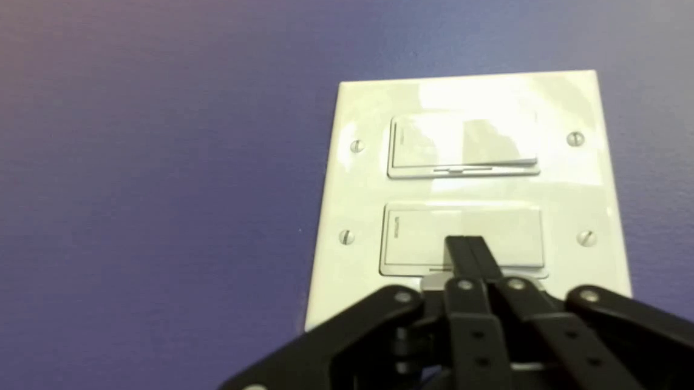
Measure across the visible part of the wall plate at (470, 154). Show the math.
Physical size ~ 12.3 cm
Opposite edges: (322, 205), (612, 175)
Size in pixels = sqrt((612 - 322)**2 + (205 - 175)**2) = 292 px
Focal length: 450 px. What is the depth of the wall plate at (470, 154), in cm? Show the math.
Depth = focal length * physical size / size in pixels = 450 * 12.3 / 292 = 19.0 cm
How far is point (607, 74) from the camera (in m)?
0.210
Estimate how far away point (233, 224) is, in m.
0.204
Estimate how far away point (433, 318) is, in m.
0.121
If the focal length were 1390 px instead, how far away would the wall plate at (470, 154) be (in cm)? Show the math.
Depth = focal length * physical size / size in pixels = 1390 * 12.3 / 292 = 58.6 cm
